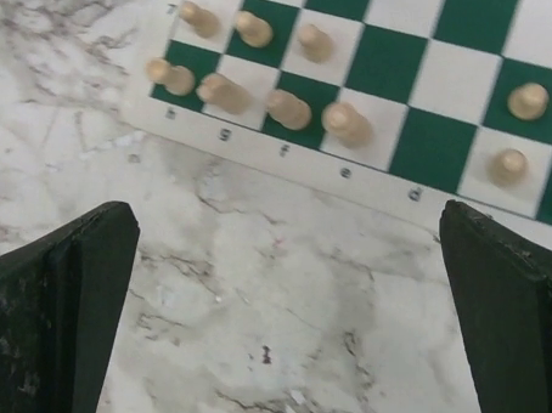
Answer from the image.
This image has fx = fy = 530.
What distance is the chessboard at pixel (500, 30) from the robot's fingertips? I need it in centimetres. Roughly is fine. 18 cm
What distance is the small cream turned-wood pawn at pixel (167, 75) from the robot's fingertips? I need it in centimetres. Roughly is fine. 16 cm
